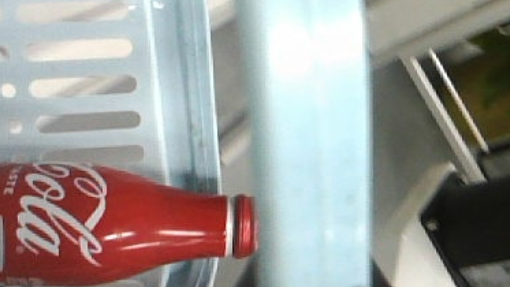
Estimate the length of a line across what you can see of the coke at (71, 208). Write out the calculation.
Actual size ≈ 4.7 cm
Edges: (71, 166), (71, 286)
Apparent size = 286 - 166 = 120 px
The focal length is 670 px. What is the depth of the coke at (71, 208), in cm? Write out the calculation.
Distance from the camera = focal length · actual size / apparent size = 670 · 4.7 / 120 = 26.2 cm
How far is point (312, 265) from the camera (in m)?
0.075
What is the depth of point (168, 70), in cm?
31.0
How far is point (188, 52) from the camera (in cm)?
31.2
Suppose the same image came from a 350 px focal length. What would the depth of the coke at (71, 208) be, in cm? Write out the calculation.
Distance from the camera = focal length · actual size / apparent size = 350 · 4.7 / 120 = 13.7 cm
